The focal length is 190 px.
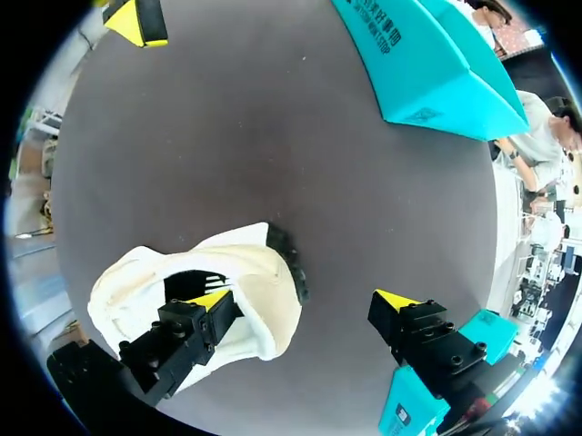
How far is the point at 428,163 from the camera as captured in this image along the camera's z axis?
0.221 m

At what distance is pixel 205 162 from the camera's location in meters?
0.175

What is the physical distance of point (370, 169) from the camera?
20.6cm

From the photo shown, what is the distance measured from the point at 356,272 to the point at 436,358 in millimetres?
172

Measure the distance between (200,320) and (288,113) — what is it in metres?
0.204

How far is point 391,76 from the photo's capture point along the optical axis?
15.8 cm

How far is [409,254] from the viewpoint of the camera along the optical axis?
0.225m

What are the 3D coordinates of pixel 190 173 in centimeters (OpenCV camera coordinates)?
(-12.0, -5.3, 17.3)

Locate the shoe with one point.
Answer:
[246,291]

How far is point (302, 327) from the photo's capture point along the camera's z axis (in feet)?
0.677

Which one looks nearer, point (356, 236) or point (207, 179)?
point (207, 179)

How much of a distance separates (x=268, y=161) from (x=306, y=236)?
0.288 feet

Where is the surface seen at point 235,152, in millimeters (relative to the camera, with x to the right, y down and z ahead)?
(-70, -74, 180)

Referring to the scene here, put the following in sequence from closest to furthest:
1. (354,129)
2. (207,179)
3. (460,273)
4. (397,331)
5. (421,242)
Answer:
1. (397,331)
2. (207,179)
3. (354,129)
4. (421,242)
5. (460,273)

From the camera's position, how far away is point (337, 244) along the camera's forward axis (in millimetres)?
206

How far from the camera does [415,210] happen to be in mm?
221

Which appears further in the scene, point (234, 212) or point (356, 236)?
point (356, 236)

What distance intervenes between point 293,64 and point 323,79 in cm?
4.4
